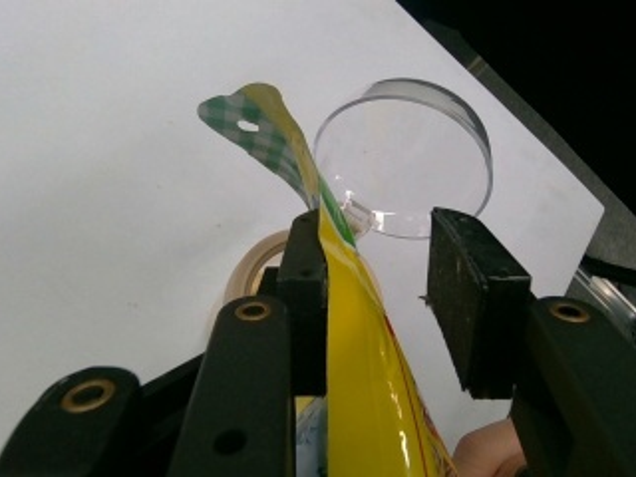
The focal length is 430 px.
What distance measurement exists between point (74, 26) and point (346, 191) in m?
0.255

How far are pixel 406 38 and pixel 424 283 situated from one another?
0.254m

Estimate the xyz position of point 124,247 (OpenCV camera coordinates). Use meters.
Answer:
(-0.123, 0.006, 0.281)

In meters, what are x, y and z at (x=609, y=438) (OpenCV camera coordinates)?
(0.034, 0.023, 0.048)

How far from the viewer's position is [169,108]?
0.323 meters

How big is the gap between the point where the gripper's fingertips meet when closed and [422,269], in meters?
0.248

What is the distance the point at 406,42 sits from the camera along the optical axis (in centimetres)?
43.0

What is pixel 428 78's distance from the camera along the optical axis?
16.66 inches

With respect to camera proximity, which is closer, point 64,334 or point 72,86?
point 64,334

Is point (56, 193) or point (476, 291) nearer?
point (476, 291)

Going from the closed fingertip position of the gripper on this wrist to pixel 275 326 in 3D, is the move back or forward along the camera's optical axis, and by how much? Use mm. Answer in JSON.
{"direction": "back", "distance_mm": 41}

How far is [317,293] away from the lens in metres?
0.079

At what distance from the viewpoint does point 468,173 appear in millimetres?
178

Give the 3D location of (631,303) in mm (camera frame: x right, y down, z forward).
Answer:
(967, 200, 1273)

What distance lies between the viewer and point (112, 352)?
259 millimetres

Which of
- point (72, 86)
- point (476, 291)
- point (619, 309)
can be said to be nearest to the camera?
point (476, 291)

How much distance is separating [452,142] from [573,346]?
0.400ft

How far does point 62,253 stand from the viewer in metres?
0.268

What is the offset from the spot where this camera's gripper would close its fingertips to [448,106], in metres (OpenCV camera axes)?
(0.034, -0.053, 0.052)

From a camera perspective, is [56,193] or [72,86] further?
[72,86]

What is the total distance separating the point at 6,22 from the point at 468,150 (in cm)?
32.4

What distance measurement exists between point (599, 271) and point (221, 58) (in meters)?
1.311

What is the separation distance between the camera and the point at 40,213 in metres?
0.272

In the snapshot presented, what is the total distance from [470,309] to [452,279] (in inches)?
0.43

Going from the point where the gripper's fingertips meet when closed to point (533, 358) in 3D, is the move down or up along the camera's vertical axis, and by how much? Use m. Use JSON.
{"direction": "down", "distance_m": 0.018}

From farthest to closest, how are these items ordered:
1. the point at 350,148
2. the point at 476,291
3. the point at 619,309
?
the point at 619,309
the point at 350,148
the point at 476,291

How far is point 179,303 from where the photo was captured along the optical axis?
28.0 centimetres
